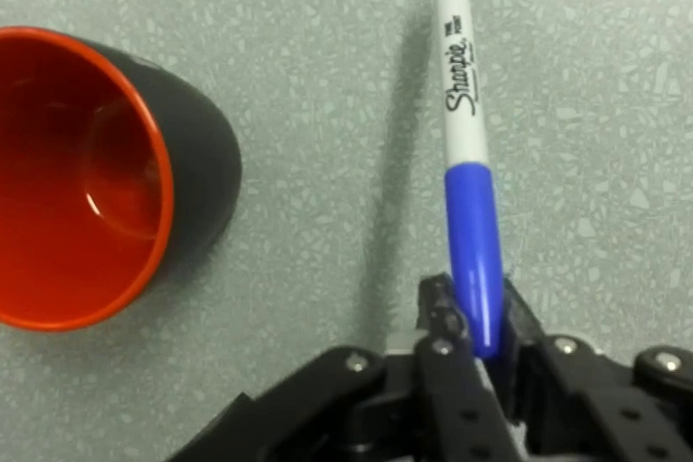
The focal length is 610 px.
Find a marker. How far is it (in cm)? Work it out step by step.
Location: (469, 180)
Edge pixels: (446, 158), (487, 153)
Size in pixels = sqrt((487 - 446)**2 + (158 - 153)**2) = 41 px
True size ~ 1.2 cm
Distance from the camera = focal length * true size / size in pixels = 610 * 1.2 / 41 = 17.9 cm
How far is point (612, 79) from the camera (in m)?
0.225
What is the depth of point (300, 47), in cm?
24.2
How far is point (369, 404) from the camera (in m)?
0.117
